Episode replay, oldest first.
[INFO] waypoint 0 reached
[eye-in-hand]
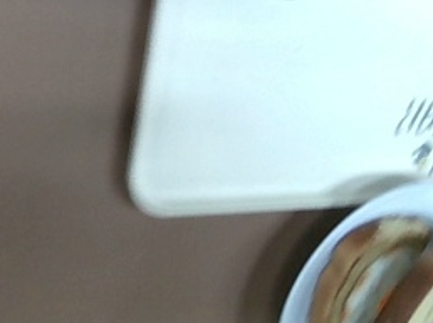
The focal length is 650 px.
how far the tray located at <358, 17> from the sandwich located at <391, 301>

0.224 m

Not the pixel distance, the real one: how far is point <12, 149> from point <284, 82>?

0.199 m

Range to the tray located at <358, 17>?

0.488 m

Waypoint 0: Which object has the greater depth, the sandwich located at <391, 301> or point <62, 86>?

The sandwich located at <391, 301>

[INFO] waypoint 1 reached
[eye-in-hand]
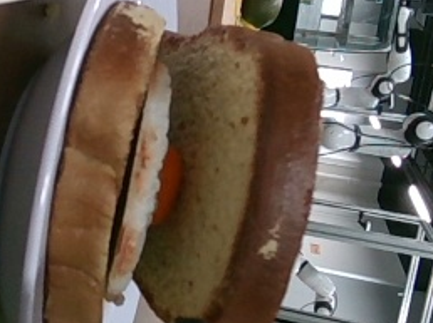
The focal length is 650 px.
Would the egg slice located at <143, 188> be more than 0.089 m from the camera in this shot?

Yes

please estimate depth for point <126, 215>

0.201 m

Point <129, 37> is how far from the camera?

0.197 m

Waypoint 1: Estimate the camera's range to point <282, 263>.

0.194 m

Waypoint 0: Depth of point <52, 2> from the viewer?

0.373 m

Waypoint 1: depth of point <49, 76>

0.210 m

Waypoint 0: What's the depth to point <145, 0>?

0.403 m

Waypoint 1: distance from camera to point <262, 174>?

0.194 m

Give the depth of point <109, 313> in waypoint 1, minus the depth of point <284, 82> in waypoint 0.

-0.174 m

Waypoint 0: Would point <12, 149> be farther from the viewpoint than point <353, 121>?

No

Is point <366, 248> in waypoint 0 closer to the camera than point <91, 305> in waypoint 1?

No

